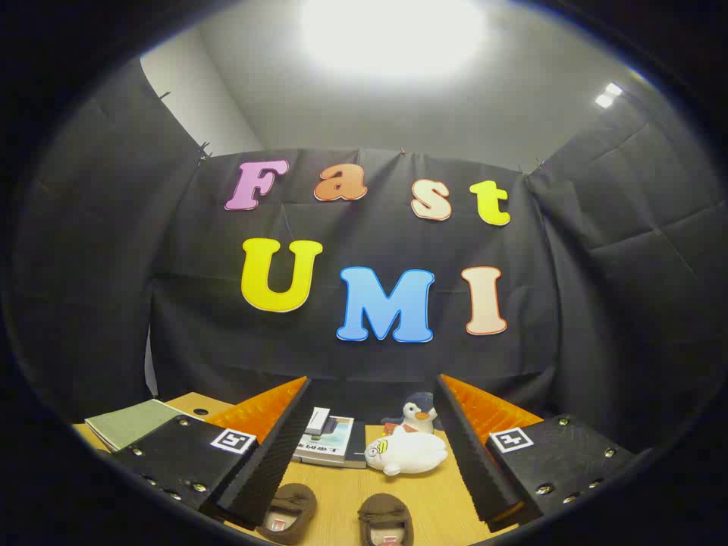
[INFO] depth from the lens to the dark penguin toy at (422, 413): 0.521 m
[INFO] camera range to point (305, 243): 0.969 m
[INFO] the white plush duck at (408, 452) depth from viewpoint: 0.394 m
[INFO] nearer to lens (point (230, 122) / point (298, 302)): point (298, 302)
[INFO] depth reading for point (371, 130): 1.950 m
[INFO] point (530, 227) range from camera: 0.928 m
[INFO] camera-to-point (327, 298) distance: 0.912 m
